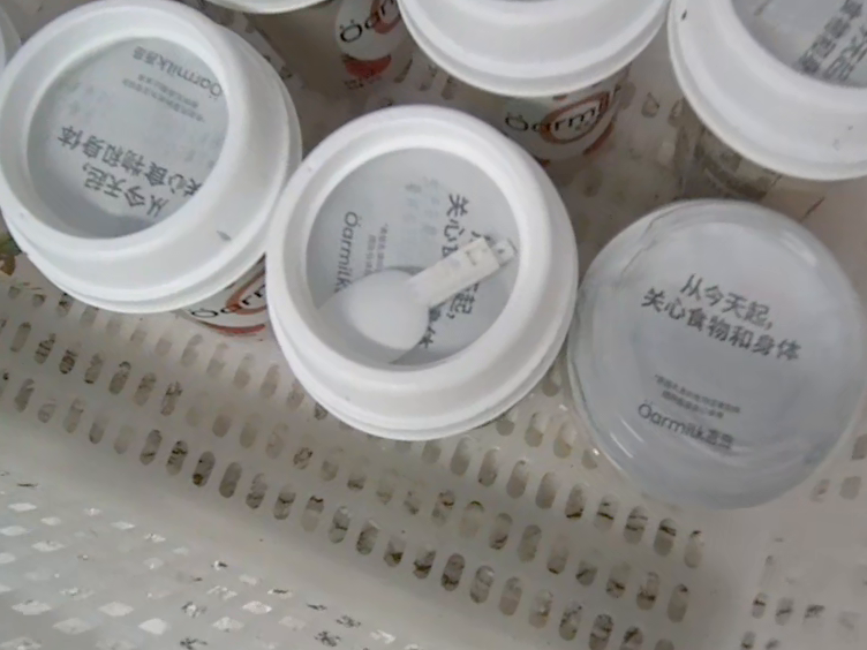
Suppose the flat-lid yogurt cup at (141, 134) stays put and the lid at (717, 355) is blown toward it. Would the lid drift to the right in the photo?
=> No.
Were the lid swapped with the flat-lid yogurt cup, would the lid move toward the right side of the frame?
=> No.
